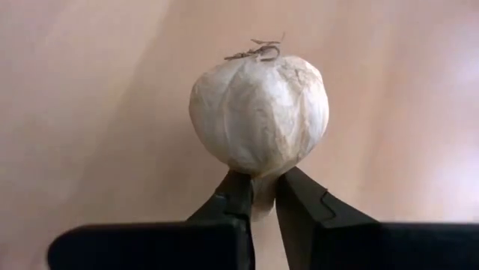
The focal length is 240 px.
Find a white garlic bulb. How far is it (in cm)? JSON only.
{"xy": [260, 107], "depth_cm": 6.8}
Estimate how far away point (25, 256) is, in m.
0.10
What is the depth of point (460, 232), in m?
0.03
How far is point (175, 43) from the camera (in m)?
0.14
